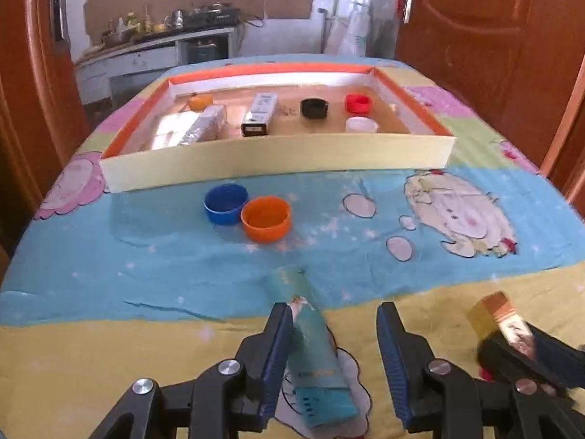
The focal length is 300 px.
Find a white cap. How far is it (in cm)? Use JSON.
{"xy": [361, 124], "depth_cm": 26.6}
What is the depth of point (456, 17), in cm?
63.6
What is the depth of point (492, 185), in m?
0.245
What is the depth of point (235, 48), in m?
1.438
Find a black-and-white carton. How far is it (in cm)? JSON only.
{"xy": [259, 115], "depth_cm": 26.0}
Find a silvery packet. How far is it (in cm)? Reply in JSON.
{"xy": [198, 128], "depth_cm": 22.4}
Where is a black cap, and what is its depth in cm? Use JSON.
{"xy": [314, 108], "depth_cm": 28.3}
